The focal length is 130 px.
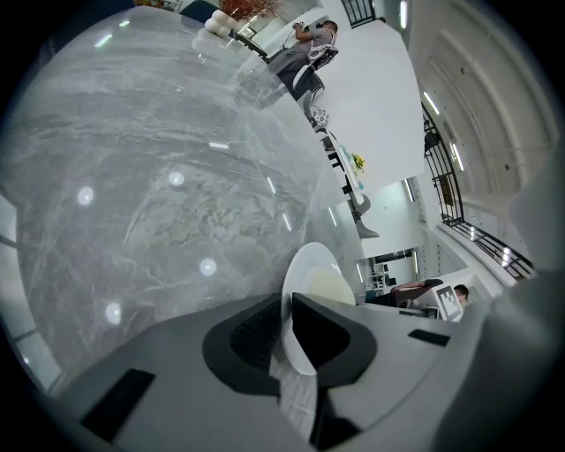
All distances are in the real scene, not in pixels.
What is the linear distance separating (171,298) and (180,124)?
0.129 m

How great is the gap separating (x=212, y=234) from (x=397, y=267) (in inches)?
281.33

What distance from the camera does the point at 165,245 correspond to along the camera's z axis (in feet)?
0.197

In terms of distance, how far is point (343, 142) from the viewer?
2379mm

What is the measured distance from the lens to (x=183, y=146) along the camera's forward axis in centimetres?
7.8

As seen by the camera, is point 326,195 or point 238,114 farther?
point 326,195

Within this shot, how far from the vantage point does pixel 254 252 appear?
10.7 cm

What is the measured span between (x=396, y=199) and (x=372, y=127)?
300.5cm

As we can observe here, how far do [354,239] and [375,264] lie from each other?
6.694 meters

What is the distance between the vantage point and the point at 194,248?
2.87 inches

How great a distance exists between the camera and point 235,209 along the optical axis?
0.339 feet

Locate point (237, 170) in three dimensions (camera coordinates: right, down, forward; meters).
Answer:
(-0.043, -0.053, 0.115)

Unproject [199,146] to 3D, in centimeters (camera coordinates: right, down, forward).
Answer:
(-6.9, -6.7, 8.9)

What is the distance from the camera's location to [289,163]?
0.649 ft

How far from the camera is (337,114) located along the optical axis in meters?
2.163

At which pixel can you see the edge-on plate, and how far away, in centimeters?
[313, 274], 14.9 centimeters

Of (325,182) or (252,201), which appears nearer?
(252,201)

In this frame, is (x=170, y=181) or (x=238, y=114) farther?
(x=238, y=114)
